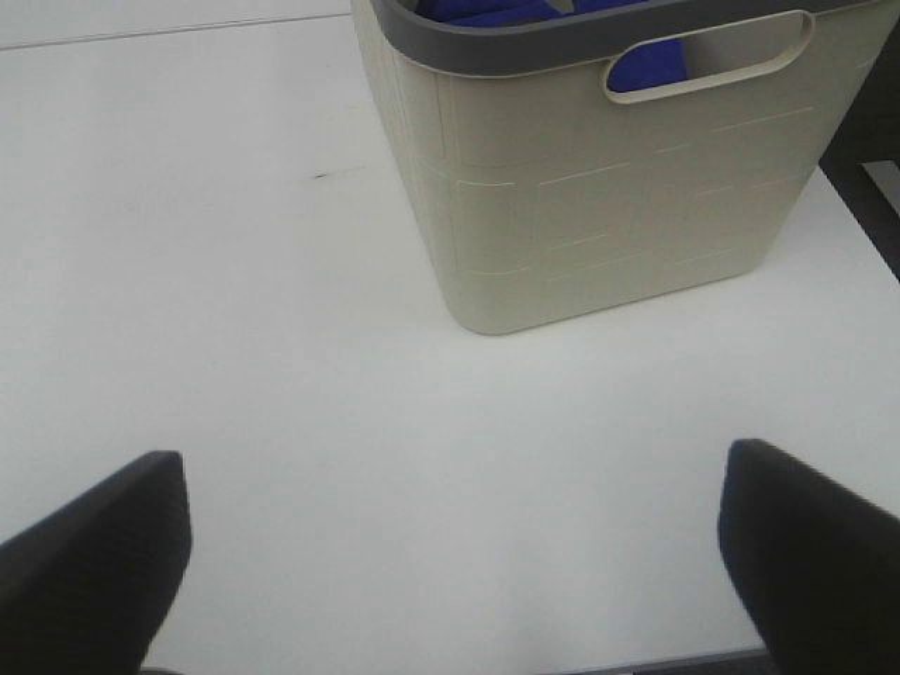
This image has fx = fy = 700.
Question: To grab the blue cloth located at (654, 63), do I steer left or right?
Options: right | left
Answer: right

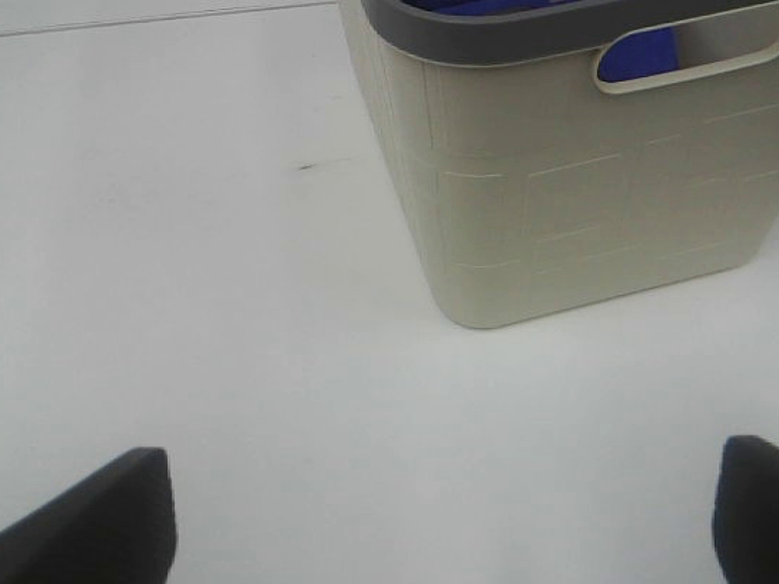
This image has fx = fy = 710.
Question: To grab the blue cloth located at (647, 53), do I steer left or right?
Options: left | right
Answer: right

